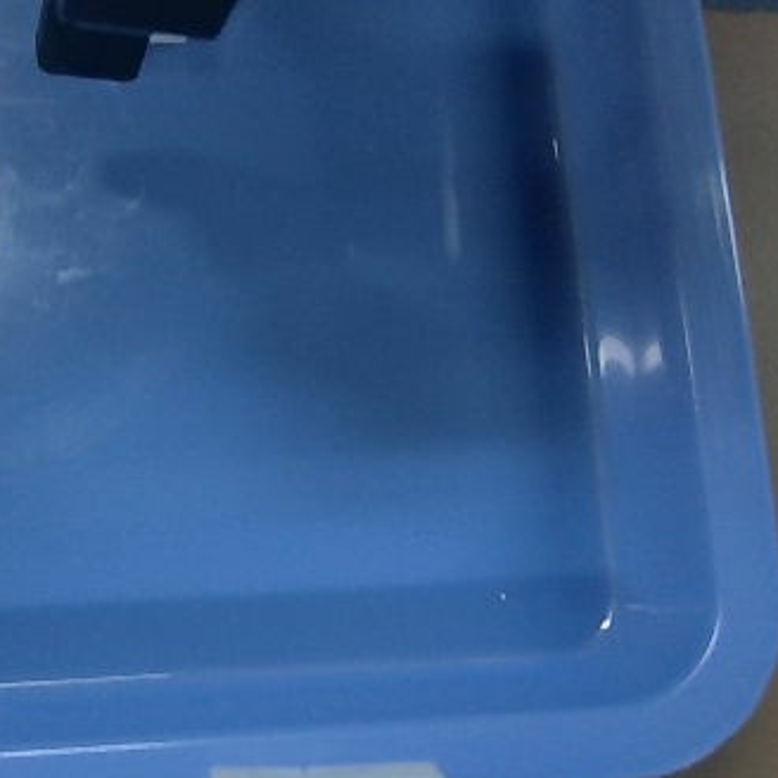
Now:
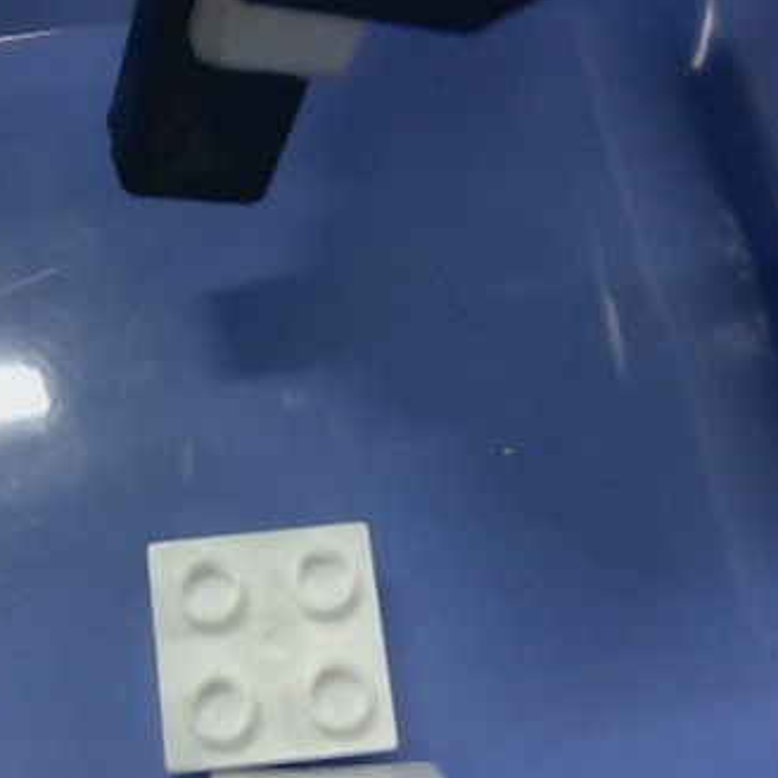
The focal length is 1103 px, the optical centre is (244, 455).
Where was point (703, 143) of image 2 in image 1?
out of view
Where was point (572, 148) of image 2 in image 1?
out of view
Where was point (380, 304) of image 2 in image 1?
out of view
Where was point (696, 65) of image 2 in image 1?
out of view
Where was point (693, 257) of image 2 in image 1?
out of view
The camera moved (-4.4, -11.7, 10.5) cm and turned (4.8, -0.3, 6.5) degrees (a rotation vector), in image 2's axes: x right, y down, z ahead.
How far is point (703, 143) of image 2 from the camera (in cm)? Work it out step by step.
In image 1: out of view, so can't triangulate
Estimated depth ≈ 19.8 cm
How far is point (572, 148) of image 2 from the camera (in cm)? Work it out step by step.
In image 1: out of view, so can't triangulate
Estimated depth ≈ 19.7 cm
